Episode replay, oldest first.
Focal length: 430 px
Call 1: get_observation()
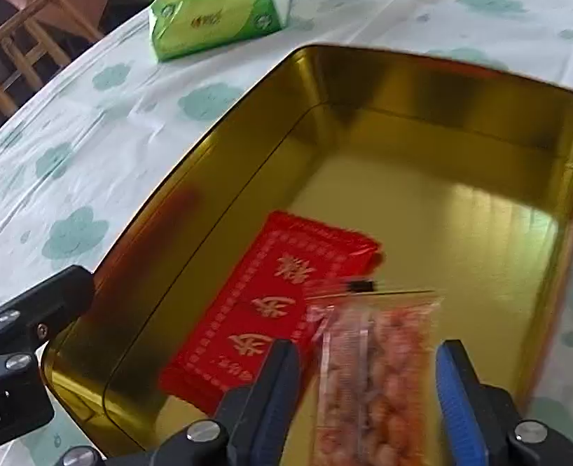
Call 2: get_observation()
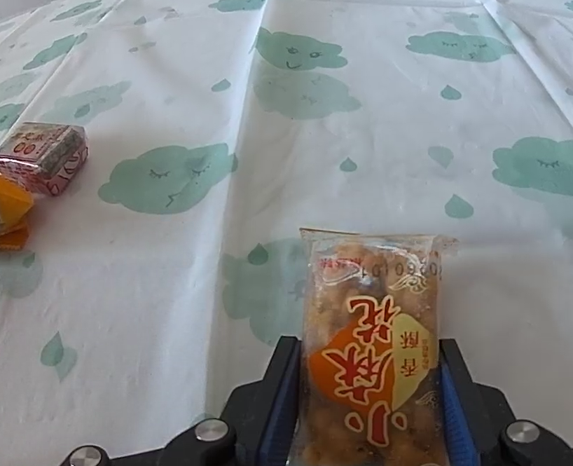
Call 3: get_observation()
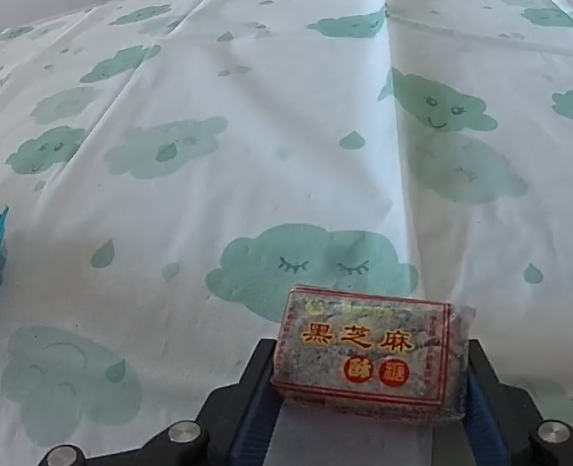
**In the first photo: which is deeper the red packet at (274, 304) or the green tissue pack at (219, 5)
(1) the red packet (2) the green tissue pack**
2

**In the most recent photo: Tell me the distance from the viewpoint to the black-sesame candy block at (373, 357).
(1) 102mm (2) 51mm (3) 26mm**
1

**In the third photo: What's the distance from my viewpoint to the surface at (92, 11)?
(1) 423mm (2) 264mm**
1

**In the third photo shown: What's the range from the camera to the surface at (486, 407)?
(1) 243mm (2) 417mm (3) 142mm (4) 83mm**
4

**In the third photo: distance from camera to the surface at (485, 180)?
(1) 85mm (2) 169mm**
2

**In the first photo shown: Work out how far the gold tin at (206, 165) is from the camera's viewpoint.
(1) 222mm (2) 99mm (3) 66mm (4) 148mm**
1

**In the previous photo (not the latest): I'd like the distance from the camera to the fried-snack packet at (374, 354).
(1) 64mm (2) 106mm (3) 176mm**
2

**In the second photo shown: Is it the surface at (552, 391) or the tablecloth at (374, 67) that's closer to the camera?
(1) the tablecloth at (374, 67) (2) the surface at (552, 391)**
2

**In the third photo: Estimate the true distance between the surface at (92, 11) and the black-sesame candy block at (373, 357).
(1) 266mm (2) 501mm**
2

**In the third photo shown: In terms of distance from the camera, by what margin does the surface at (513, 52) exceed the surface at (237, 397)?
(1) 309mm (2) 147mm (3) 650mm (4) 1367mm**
2

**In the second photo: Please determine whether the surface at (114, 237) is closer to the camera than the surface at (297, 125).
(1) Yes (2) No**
1

